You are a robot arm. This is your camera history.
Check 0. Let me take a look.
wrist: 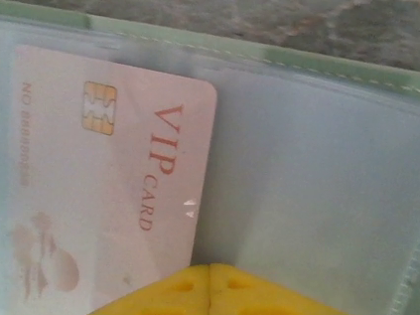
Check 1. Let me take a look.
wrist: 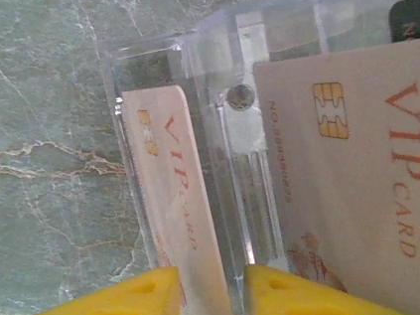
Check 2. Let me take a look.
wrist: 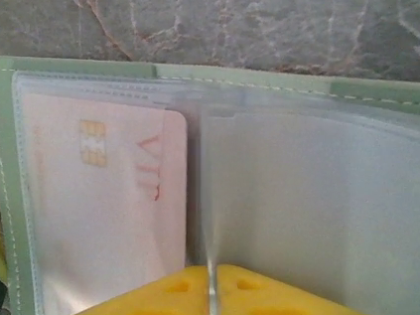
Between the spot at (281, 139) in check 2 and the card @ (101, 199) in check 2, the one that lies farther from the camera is the card @ (101, 199) in check 2.
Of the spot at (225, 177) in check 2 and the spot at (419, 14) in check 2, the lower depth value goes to the spot at (419, 14) in check 2.
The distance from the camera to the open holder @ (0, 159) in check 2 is 0.133m.
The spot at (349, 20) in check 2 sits 0.075m from the camera.
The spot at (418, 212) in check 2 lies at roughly 0.076m from the camera.
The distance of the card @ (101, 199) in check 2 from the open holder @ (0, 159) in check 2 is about 0.046m.
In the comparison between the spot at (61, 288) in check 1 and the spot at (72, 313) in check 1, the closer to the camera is the spot at (72, 313) in check 1.
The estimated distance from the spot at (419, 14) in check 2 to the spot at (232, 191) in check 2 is 0.054m.
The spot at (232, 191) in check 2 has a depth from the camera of 0.094m.
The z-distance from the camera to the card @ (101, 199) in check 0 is 0.103m.
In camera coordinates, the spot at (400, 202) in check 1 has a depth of 0.064m.
